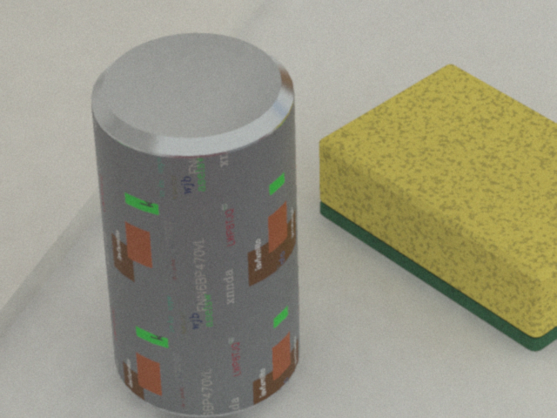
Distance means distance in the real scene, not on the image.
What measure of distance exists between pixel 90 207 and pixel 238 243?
144 millimetres

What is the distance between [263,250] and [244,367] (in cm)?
4.8

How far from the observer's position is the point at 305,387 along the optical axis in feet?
2.62

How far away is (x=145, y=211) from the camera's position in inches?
28.66

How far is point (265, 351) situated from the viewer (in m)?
0.77

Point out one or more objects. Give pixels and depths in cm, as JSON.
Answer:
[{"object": "can", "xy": [199, 221], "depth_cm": 72.6}]

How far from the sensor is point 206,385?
771mm

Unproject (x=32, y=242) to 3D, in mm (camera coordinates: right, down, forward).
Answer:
(-92, 13, 843)

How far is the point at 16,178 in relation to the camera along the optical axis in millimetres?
874

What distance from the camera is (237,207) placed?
72.6 cm

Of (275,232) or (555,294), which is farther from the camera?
(555,294)

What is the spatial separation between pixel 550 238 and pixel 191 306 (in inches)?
5.42

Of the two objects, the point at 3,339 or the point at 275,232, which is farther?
the point at 3,339

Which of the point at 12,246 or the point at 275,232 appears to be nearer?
the point at 275,232

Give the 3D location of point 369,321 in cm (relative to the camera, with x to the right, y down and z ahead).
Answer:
(3.3, 4.1, 82.3)

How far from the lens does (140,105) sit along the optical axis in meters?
0.72

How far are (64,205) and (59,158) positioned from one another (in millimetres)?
30

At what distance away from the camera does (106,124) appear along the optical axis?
28.39 inches
